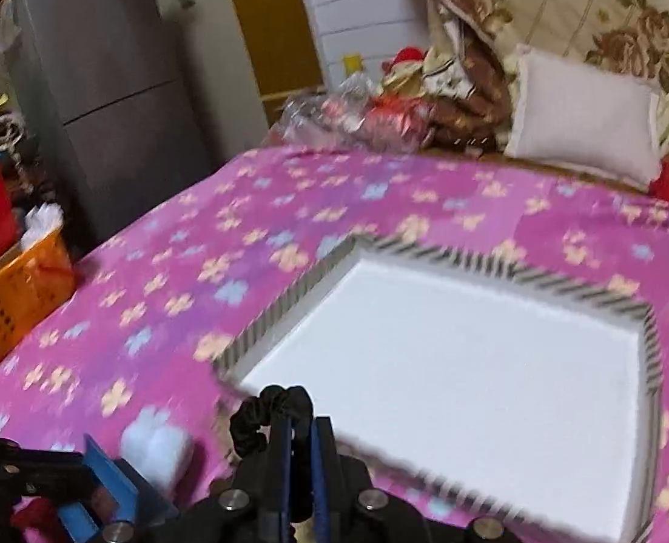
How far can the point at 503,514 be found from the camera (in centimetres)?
15.0

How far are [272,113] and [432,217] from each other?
47.56 inches

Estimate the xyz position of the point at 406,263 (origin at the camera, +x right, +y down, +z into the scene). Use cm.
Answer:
(7.8, -0.9, 40.2)

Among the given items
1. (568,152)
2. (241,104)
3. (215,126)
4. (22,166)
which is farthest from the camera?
(215,126)

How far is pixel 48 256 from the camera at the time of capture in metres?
0.479

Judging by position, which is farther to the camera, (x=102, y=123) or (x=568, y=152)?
(x=102, y=123)

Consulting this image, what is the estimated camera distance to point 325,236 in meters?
0.514

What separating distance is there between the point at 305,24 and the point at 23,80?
111.1 centimetres

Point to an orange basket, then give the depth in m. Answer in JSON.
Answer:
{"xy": [2, 303], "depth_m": 0.414}

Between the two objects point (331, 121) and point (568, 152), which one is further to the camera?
point (331, 121)

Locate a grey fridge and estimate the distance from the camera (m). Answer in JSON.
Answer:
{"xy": [110, 79], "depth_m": 1.059}

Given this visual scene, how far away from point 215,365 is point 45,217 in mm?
492

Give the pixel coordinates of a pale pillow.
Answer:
[586,116]

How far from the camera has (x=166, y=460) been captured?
20.6cm

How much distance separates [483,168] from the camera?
0.671 meters

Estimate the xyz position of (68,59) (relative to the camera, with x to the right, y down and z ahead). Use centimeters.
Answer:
(-87.9, -80.5, 90.1)

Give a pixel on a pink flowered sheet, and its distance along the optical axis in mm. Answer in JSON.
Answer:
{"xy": [202, 254], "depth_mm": 539}

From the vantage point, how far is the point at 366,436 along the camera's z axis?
0.798 feet

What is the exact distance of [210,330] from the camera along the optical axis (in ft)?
1.239

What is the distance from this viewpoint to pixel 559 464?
19.3 centimetres

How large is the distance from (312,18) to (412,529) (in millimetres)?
1479
